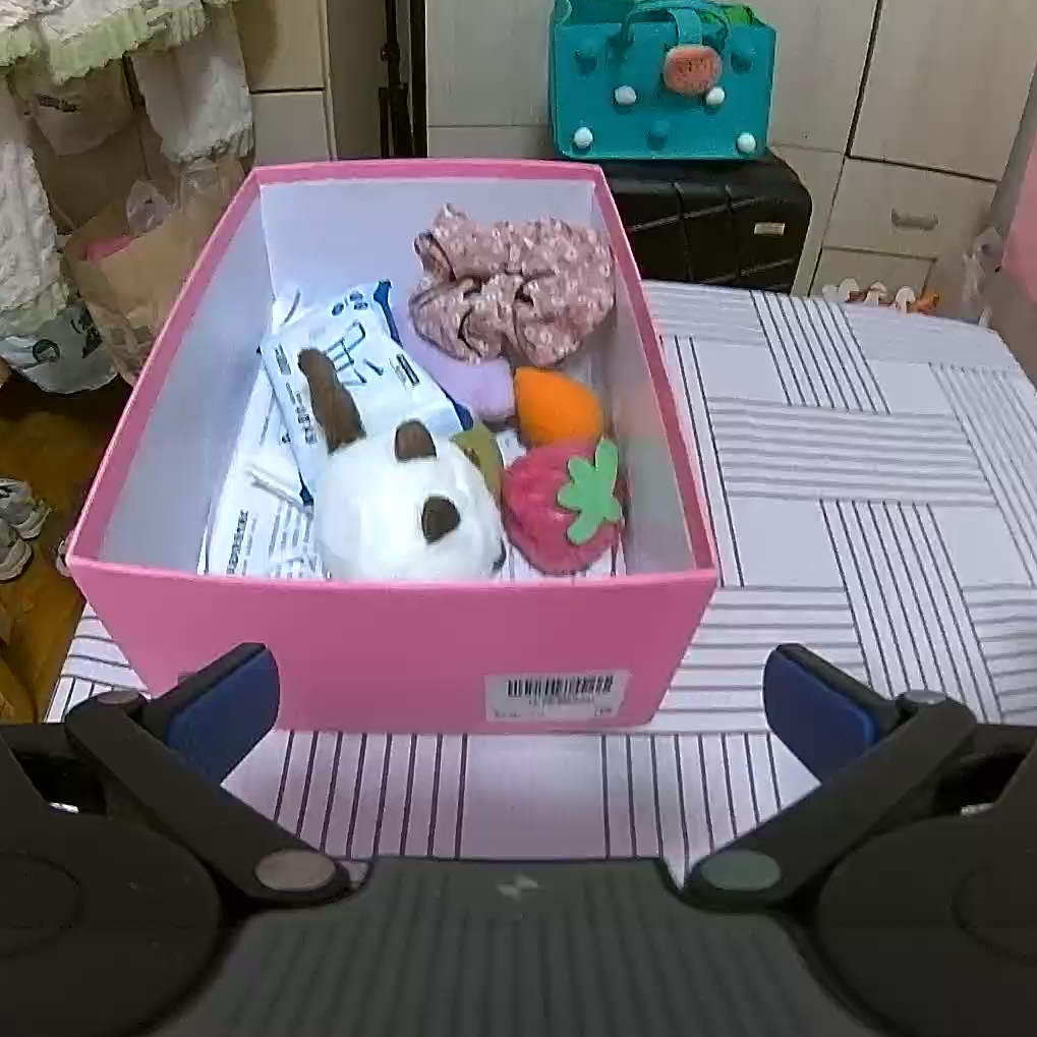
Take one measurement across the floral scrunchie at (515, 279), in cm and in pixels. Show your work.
Actual span: about 7.2 cm
Edge pixels: (505, 359), (521, 221)
Apparent span = sqrt((521 - 505)^2 + (359 - 221)^2) = 139 px
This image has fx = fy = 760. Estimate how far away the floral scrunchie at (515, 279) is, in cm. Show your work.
Depth = focal length * actual span / apparent span = 760 * 7.2 / 139 = 39.4 cm
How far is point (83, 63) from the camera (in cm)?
67.8
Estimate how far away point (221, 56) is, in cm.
101.4
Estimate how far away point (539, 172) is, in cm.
40.9
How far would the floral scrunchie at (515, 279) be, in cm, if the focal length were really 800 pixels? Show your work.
Depth = focal length * actual span / apparent span = 800 * 7.2 / 139 = 41.4 cm
